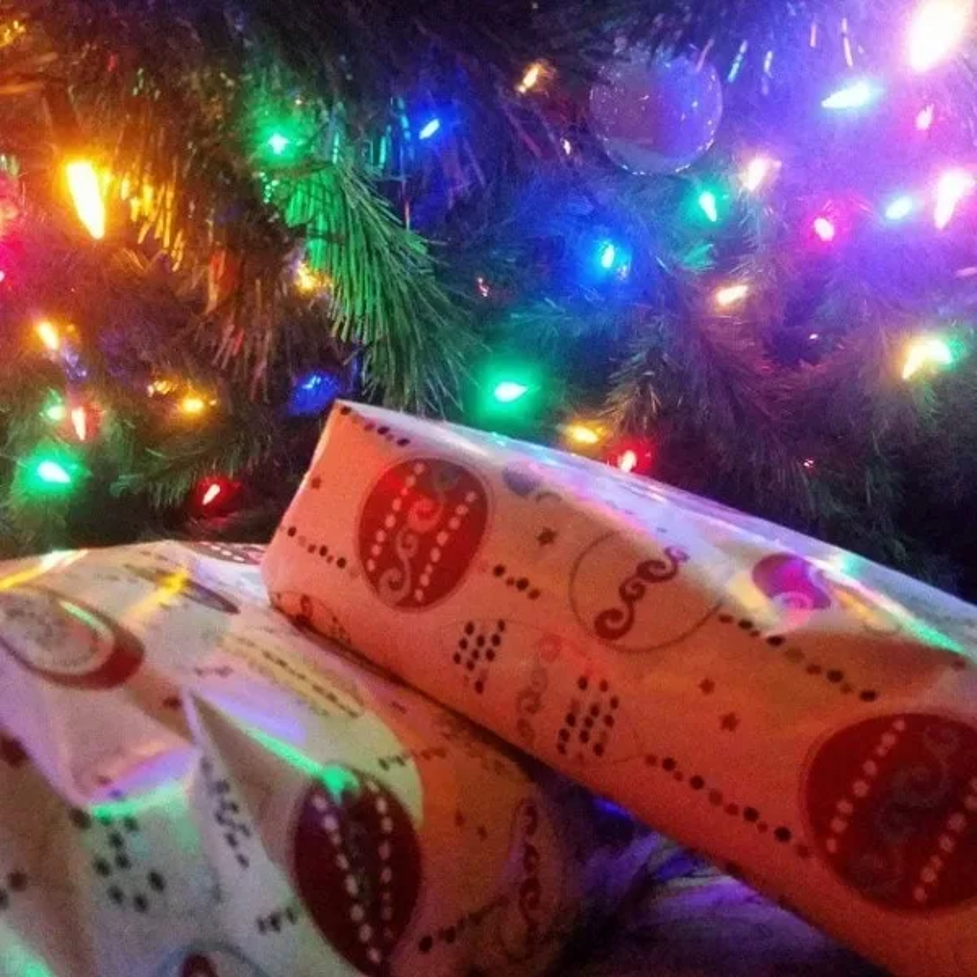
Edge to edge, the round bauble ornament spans 0.065m.
